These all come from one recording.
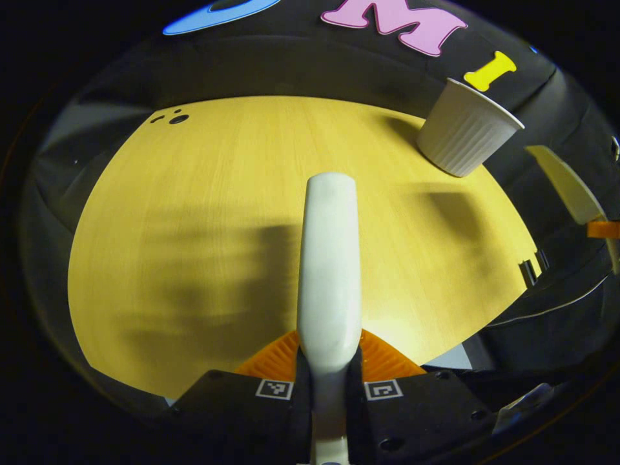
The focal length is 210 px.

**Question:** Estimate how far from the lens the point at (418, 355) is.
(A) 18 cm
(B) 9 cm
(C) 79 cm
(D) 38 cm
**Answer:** (A) 18 cm

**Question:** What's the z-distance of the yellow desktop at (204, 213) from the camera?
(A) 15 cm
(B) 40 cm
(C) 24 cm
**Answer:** (C) 24 cm

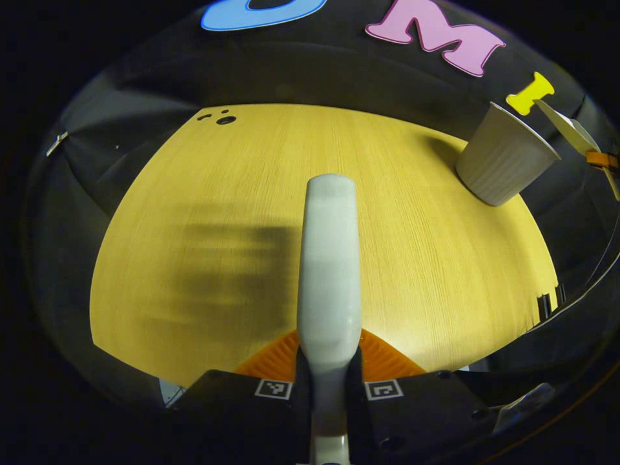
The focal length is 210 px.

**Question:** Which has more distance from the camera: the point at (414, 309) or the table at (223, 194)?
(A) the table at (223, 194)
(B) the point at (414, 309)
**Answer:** (A) the table at (223, 194)

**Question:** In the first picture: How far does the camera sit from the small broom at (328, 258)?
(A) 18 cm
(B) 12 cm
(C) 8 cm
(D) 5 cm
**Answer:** (B) 12 cm

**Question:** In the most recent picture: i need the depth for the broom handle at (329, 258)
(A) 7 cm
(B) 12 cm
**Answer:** (B) 12 cm

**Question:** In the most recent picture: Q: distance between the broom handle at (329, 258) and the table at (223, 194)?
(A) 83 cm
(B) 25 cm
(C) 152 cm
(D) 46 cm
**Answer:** (B) 25 cm

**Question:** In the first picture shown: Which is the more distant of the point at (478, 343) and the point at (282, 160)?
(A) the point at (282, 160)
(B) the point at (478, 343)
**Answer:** (B) the point at (478, 343)

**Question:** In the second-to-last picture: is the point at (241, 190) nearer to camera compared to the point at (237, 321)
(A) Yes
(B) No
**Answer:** (B) No

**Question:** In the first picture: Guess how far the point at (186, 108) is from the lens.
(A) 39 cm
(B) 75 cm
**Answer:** (A) 39 cm

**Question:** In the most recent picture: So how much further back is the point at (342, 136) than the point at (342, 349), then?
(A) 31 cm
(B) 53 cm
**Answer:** (A) 31 cm

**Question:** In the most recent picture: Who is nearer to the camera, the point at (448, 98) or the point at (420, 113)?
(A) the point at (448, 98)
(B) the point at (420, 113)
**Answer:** (A) the point at (448, 98)

